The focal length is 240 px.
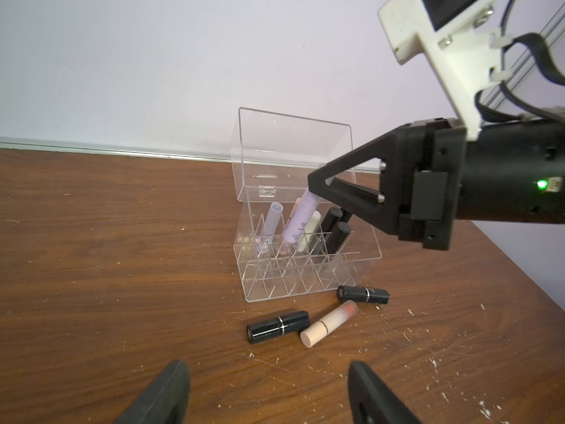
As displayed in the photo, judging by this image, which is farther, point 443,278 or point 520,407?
point 443,278

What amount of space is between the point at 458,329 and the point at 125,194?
0.555 metres

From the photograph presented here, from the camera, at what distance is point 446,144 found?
13.0 cm

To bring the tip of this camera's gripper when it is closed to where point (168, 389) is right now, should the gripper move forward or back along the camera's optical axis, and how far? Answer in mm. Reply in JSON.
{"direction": "back", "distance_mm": 23}

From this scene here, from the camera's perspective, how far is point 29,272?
0.237 metres

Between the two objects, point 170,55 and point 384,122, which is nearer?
point 170,55

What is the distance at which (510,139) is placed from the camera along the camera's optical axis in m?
0.142

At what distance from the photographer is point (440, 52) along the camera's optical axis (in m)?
0.142

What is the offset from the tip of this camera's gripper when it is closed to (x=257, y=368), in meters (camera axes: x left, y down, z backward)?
(0.020, 0.101, -0.154)

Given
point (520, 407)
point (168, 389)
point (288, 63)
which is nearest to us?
point (168, 389)

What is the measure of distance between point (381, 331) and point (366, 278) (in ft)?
0.264

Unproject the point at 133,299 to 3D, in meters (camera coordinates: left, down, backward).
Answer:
(0.171, 0.094, -0.254)

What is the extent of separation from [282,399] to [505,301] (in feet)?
1.577

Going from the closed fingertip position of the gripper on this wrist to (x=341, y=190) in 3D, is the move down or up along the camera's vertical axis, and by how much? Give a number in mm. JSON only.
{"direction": "up", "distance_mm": 72}

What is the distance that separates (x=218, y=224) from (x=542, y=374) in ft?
1.765

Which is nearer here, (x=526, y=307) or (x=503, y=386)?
(x=503, y=386)

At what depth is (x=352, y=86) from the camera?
0.525 m

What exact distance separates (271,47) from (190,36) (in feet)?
0.433

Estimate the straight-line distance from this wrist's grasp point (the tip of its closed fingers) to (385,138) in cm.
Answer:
14.2

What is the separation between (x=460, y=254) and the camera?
535 millimetres

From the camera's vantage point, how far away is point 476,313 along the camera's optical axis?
1.379 feet

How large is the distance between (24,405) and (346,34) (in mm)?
613

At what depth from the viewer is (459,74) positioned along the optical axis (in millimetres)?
147

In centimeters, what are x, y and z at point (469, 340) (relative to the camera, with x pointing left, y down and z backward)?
(-28.4, 18.4, -37.2)

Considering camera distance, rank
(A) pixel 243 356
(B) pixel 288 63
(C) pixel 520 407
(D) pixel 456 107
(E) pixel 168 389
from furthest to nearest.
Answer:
(B) pixel 288 63 → (C) pixel 520 407 → (A) pixel 243 356 → (D) pixel 456 107 → (E) pixel 168 389

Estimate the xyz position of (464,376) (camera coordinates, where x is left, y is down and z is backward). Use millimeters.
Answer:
(-243, 207, -323)

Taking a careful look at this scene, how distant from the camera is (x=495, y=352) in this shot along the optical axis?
0.373 metres
